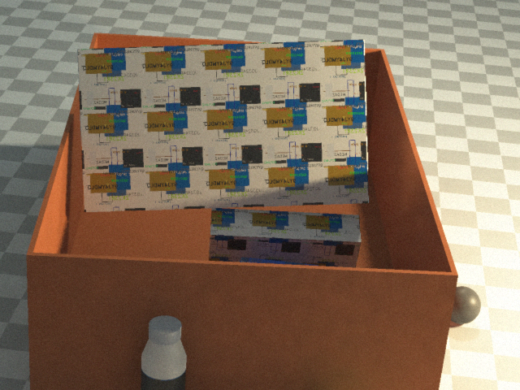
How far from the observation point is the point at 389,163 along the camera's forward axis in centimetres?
149.8

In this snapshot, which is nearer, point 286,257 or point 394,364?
point 394,364

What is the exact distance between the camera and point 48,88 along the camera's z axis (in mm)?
1859

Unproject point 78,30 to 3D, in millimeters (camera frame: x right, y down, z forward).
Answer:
(-325, -294, 2102)

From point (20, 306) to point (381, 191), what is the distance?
0.510 metres

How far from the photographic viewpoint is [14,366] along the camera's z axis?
120.7cm

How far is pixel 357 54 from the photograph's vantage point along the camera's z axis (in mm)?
1304

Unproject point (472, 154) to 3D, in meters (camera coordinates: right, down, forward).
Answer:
(0.316, -0.060, 1.745)

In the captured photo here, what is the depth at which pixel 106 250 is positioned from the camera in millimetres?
1420

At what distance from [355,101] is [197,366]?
1.182 feet

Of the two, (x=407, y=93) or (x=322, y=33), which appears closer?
(x=407, y=93)

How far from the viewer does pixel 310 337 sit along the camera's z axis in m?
1.125

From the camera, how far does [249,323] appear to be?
1.116 metres

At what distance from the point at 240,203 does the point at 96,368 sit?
0.905 feet

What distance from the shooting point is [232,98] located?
1.309 meters

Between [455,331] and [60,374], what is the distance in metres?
0.452
